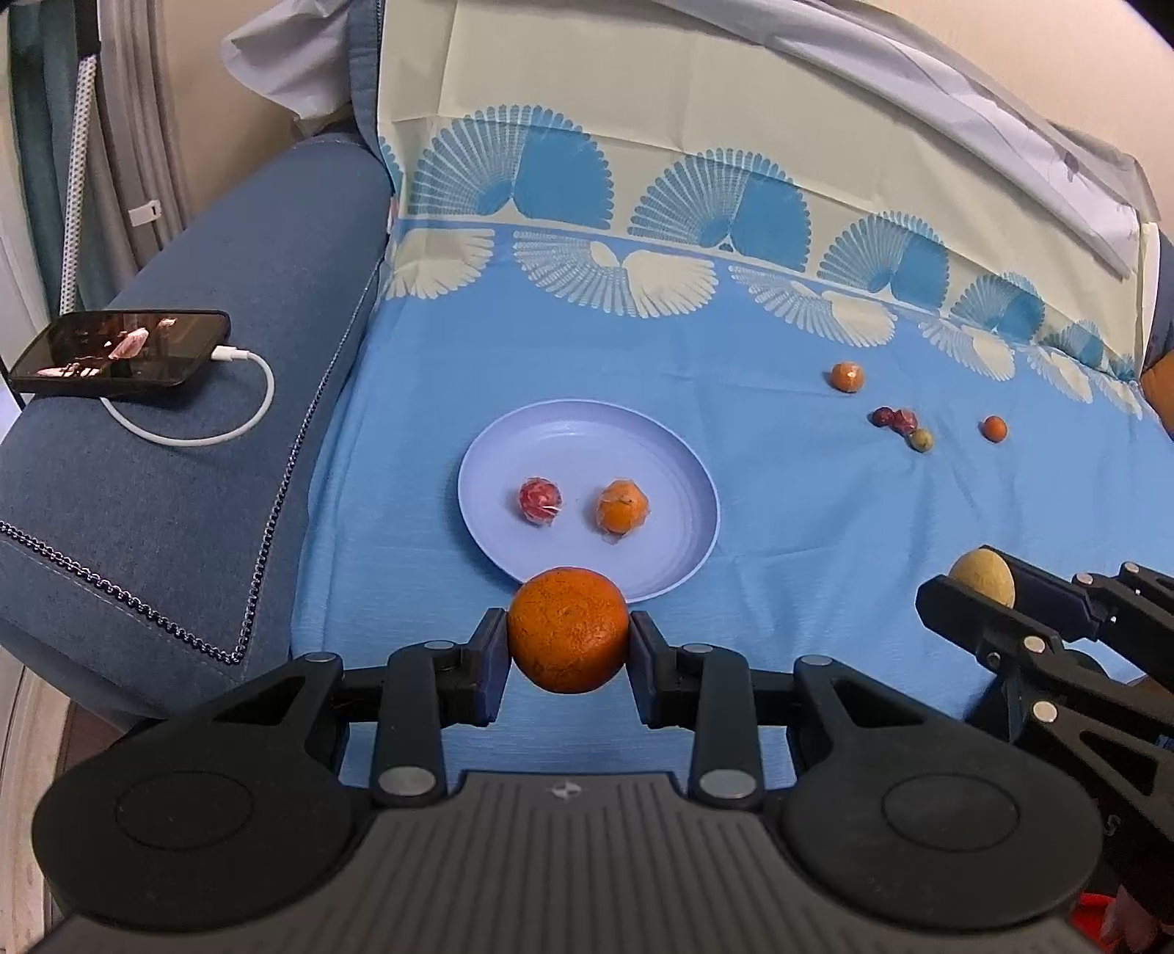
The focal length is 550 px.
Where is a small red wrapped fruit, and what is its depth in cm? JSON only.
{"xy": [541, 501], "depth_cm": 39.6}
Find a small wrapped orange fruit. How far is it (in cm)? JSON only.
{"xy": [622, 507], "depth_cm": 39.5}
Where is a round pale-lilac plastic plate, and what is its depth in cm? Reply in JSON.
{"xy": [588, 441], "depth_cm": 46.9}
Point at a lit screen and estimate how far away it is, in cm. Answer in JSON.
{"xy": [122, 353], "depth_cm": 23.8}
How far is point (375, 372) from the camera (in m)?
0.495
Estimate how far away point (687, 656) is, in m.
0.105
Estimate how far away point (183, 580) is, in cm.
22.7
